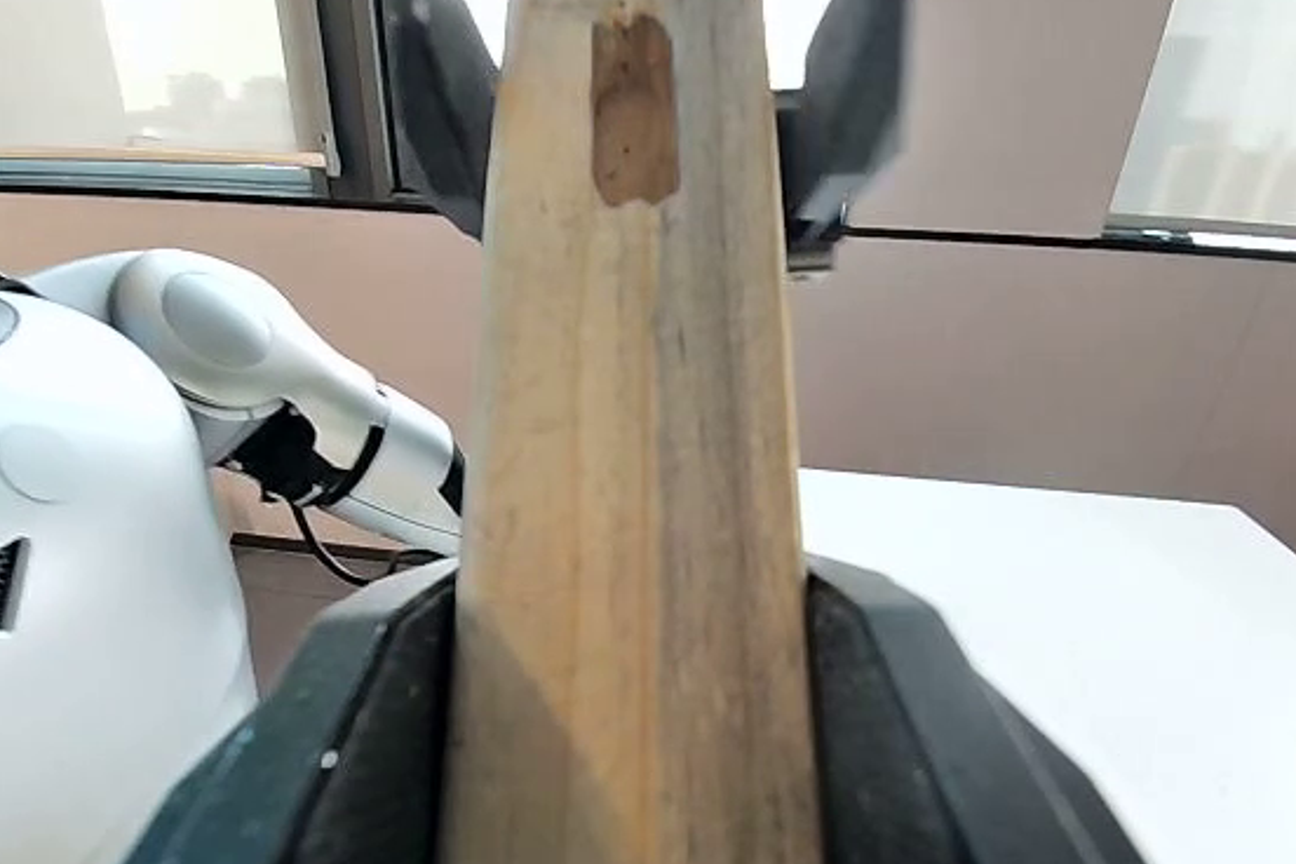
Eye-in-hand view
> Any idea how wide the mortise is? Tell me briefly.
Maybe 1.2 cm.
